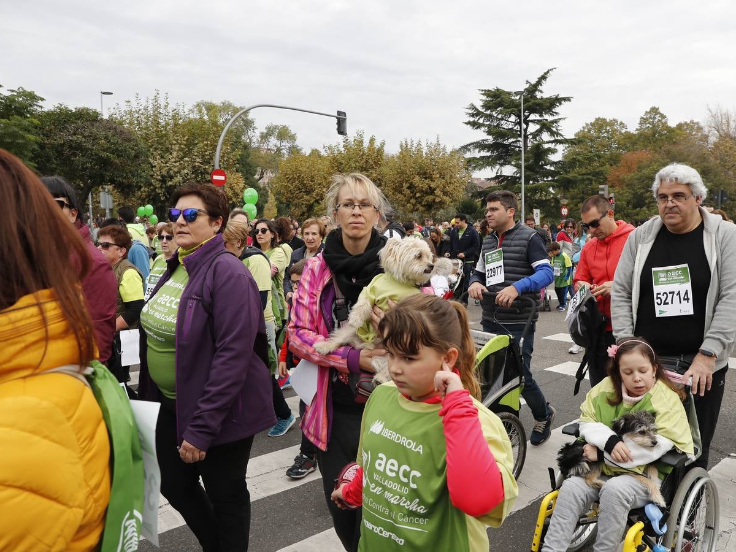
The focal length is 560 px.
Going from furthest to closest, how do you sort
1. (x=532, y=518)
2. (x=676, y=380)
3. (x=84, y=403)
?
(x=532, y=518) > (x=676, y=380) > (x=84, y=403)

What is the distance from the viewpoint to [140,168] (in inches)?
1057

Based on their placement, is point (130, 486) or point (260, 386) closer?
point (130, 486)

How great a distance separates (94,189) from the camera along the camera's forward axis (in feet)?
103

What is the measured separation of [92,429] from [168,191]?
2891cm

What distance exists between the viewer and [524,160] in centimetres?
4364

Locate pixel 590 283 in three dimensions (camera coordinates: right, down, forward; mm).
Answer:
(2130, 67, 5397)

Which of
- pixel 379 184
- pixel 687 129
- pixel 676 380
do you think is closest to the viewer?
pixel 676 380

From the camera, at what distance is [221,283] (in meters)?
2.47

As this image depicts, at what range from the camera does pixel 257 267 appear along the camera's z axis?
209 inches

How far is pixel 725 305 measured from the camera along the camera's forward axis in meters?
3.08

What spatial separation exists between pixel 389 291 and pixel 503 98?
45.0m

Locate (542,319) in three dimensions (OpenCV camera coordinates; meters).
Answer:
(3.57, 0.89, 11.55)

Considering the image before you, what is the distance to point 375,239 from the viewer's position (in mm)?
2788

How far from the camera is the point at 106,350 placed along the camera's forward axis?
10.7 ft

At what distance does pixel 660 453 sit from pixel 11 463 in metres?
2.75

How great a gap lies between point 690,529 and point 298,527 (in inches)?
90.1

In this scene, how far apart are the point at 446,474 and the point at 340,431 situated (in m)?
0.94

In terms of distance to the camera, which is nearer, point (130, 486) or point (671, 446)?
point (130, 486)

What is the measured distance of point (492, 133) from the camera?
146 ft

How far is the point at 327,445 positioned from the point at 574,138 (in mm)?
46727

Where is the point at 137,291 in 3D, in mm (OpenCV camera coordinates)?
(-1957, 127, 4710)

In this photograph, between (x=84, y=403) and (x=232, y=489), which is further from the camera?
(x=232, y=489)
